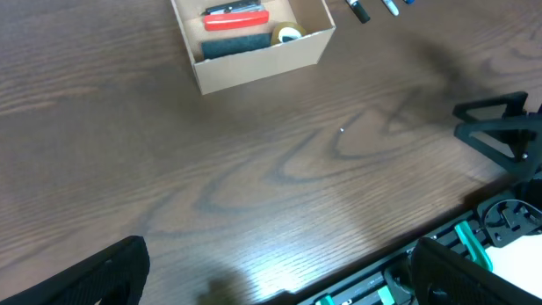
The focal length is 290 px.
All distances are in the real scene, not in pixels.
the spot at pixel x=143, y=112 to the spot at pixel x=479, y=275 dist: 43.6 cm.
the spot at pixel x=404, y=156 range from camera: 45.0 cm.
the spot at pixel x=479, y=275 distance from viewpoint: 6.6 cm.
depth to the spot at pixel x=33, y=14: 43.3 cm.
